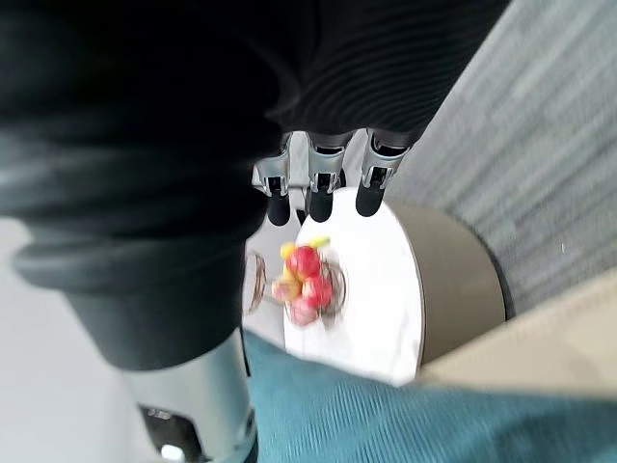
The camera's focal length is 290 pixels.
Report the depth value at point (348, 69). Give it in mm.
Roughly 63 mm.
Report the depth value at point (312, 93). Give it in mm.
Roughly 68 mm.
Report the depth value at point (363, 294). Give it in mm.
Roughly 605 mm.
Report the depth value at point (380, 339). Give it in mm.
Roughly 549 mm.
Report the depth value at point (377, 159). Give it in mm.
Roughly 140 mm.
